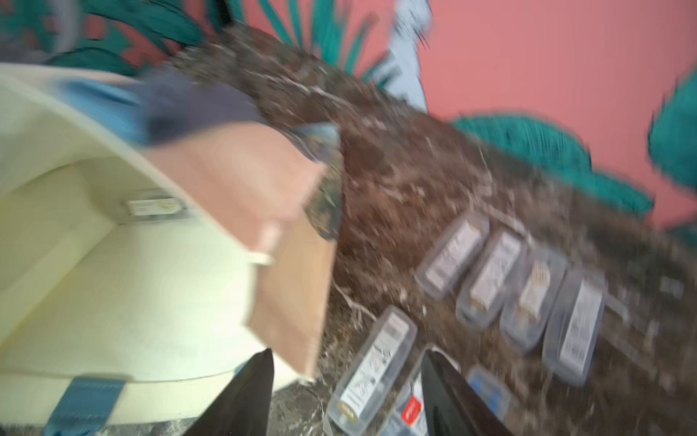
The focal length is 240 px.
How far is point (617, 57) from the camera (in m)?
0.302
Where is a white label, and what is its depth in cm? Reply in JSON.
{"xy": [586, 307], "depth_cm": 31.3}
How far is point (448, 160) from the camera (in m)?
0.434
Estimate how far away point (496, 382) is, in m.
0.278
